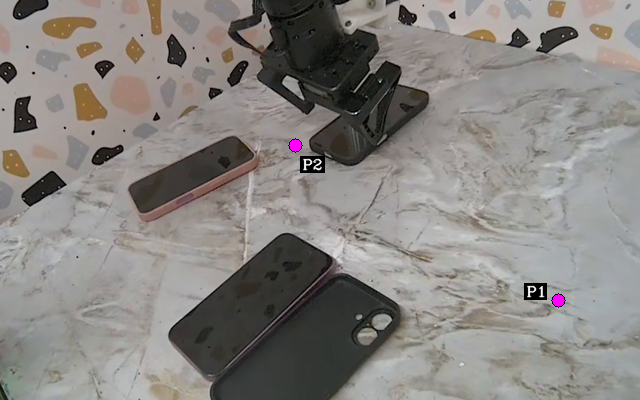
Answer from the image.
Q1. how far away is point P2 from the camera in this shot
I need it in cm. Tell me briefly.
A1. I'd say 59.7cm.

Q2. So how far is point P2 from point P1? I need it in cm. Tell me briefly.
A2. It comes to 33.5cm.

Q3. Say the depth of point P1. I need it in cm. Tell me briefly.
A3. It's roughly 37.5cm from the lens.

